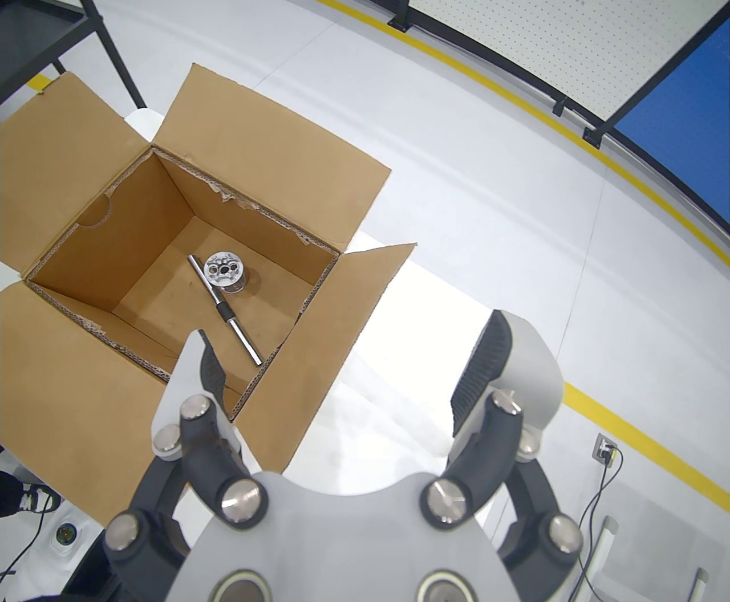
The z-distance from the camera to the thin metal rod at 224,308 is 43.6 centimetres.
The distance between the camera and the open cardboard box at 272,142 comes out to 33.9 centimetres.
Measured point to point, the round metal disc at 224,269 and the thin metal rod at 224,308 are 6.3 centimetres apart.
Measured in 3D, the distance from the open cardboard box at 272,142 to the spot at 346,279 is 20.3 centimetres.
